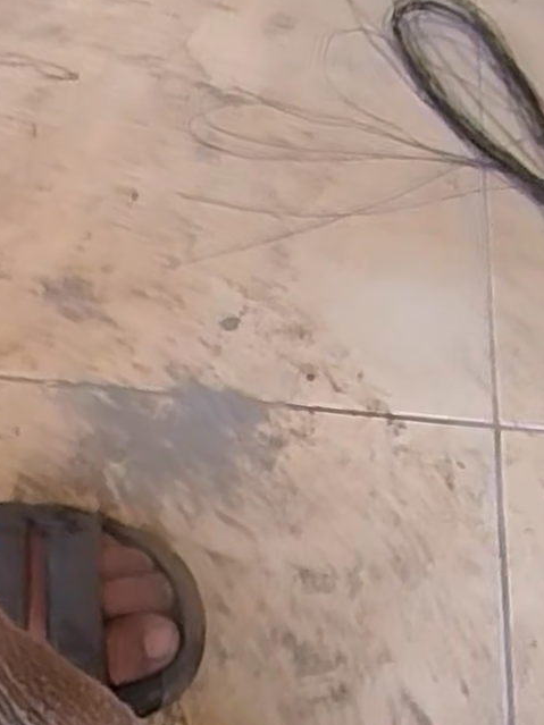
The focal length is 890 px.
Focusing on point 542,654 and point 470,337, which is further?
point 470,337

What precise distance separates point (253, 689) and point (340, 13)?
609mm

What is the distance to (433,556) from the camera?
0.522 meters

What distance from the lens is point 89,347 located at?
61.1 centimetres

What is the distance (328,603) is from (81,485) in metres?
0.168

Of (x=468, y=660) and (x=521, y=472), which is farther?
(x=521, y=472)

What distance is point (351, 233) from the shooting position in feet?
2.212

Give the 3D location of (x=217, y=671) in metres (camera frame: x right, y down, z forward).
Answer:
(-0.030, 0.167, 0.485)

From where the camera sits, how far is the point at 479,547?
1.727 ft

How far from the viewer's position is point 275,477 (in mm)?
552

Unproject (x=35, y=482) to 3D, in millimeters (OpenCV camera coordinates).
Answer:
(-149, 75, 555)

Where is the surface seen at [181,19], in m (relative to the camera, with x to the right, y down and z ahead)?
(-0.088, -0.331, 0.846)

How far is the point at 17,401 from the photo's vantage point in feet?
1.930

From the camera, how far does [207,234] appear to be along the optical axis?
0.674m

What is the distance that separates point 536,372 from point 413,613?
19.0 centimetres

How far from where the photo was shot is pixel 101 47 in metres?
0.816

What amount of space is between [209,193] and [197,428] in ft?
0.692

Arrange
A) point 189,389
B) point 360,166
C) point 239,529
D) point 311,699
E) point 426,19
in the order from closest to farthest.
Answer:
1. point 311,699
2. point 239,529
3. point 189,389
4. point 360,166
5. point 426,19

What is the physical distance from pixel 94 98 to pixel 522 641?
55.8cm

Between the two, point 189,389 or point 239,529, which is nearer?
point 239,529

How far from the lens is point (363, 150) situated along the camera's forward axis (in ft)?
2.333

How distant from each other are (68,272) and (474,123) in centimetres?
36.2

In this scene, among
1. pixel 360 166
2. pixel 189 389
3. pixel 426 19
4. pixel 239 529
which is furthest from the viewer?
pixel 426 19
